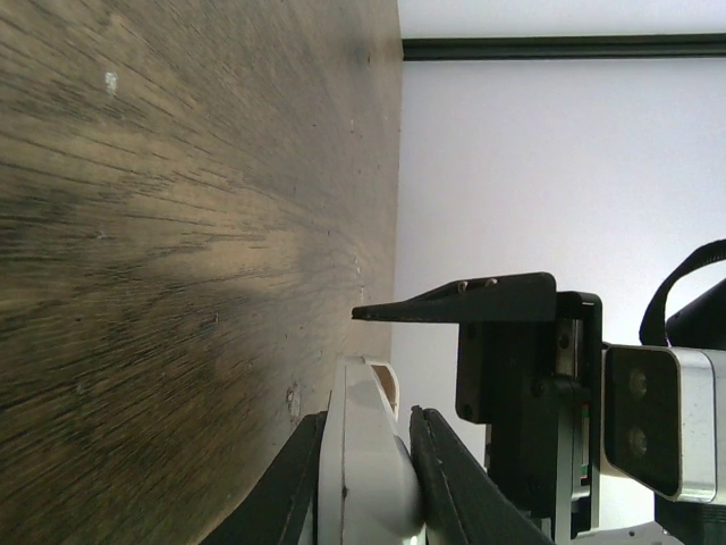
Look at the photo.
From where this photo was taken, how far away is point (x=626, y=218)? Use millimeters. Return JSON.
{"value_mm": 794}

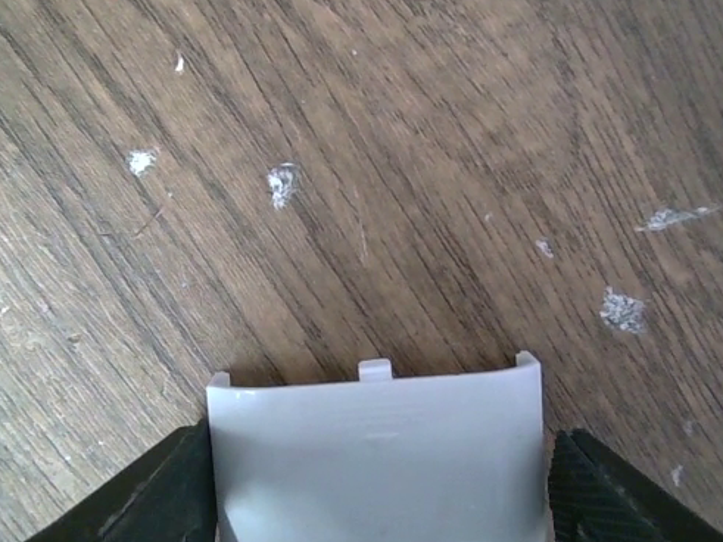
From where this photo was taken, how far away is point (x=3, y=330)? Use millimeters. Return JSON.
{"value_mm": 99}

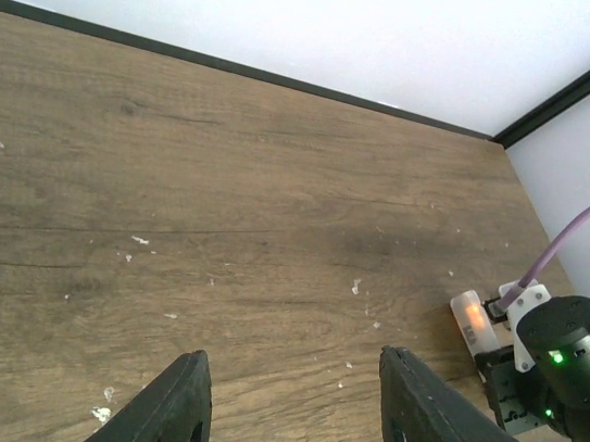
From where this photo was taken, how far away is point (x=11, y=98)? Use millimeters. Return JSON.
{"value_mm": 366}

